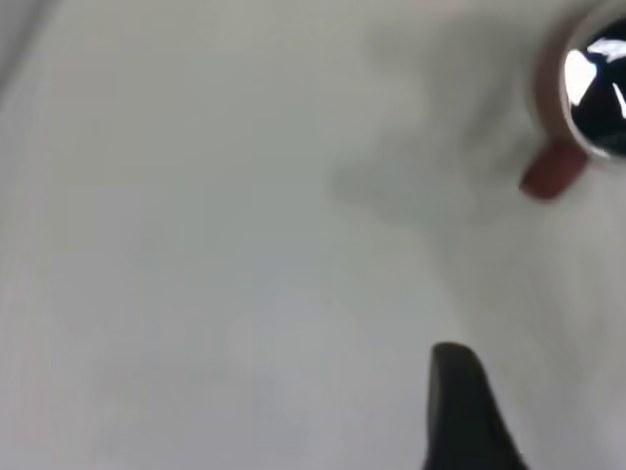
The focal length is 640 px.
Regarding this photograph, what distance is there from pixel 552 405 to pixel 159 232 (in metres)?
0.330

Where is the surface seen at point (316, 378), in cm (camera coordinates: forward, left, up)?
(51.7, -0.3, -11.6)

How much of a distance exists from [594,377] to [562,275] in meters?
0.078

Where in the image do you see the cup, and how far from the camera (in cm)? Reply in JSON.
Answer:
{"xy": [607, 84], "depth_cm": 39.4}

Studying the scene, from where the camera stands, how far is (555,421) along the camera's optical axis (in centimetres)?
47.1

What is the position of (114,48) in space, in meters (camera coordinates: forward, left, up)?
(0.497, 0.151, 0.142)

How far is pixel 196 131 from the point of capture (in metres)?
0.494

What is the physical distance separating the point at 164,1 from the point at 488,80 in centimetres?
24.0

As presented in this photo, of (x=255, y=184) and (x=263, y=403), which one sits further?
(x=263, y=403)

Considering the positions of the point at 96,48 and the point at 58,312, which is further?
the point at 58,312

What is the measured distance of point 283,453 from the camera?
541 mm

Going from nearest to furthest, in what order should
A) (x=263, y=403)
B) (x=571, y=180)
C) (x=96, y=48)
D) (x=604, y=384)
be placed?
(x=571, y=180) < (x=604, y=384) < (x=96, y=48) < (x=263, y=403)

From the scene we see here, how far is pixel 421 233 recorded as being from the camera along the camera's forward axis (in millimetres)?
466

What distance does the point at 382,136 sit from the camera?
1.495 feet

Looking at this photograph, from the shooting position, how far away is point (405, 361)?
0.493 metres

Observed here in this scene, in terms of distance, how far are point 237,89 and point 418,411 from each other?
283mm

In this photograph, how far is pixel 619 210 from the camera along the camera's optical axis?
42.5 centimetres

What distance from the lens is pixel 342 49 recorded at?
0.448 m
